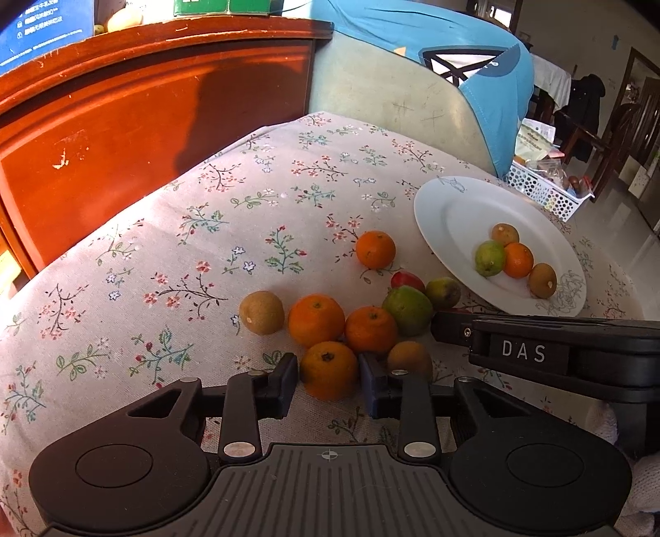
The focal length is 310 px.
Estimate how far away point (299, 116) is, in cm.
44.2
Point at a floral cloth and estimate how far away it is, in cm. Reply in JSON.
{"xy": [136, 310], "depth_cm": 18.0}
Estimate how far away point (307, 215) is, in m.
0.271
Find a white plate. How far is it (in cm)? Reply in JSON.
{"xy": [457, 211], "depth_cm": 29.7}
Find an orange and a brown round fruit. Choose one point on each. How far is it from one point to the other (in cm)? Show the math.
Orange: at (328, 368), depth ≈ 14.9 cm
Brown round fruit: at (541, 282), depth ≈ 22.0 cm
Offset across the image ≈ 18.7 cm
Depth offset = 22.0 − 14.9 = 7.1 cm
Total distance = √(offset across the image² + depth offset²) = √(18.7² + 7.1²) = 20.0 cm
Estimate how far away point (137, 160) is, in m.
0.240
